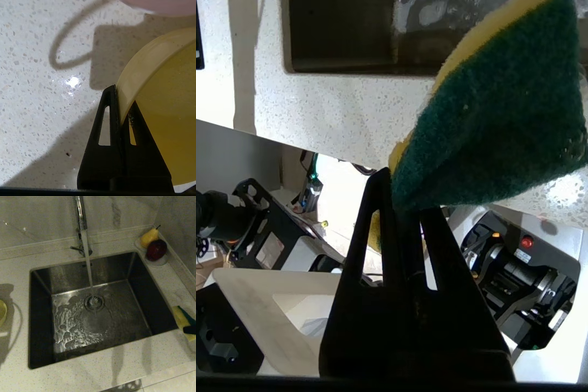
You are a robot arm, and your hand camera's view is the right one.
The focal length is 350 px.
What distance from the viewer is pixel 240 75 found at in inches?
22.40

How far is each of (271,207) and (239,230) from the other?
7.5 centimetres

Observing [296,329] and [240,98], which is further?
[240,98]

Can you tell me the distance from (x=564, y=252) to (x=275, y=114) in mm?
789

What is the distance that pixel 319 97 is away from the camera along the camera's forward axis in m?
0.442

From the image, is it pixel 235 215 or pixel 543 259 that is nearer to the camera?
pixel 235 215

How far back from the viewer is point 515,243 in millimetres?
1027

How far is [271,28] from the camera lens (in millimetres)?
479

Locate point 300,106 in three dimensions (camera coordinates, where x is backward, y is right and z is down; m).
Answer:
(-0.473, -0.126, -0.123)

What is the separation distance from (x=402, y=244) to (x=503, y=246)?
1.010 metres

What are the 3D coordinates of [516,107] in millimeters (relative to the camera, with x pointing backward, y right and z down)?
(-99, 34, -24)

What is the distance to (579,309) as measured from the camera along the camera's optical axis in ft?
3.059

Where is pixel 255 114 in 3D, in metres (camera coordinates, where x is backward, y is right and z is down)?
(-0.560, -0.224, -0.134)

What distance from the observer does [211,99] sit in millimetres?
670

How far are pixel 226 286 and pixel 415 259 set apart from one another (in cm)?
28.2

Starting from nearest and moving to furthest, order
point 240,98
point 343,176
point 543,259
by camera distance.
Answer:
point 240,98 < point 543,259 < point 343,176

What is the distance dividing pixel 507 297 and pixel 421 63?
748 mm

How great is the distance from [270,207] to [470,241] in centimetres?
67.1

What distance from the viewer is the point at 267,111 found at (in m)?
0.533

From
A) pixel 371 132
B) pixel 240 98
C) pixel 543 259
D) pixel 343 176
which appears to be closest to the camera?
pixel 371 132

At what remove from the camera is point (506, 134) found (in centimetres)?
10.1

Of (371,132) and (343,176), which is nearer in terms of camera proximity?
(371,132)

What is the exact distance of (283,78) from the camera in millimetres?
486
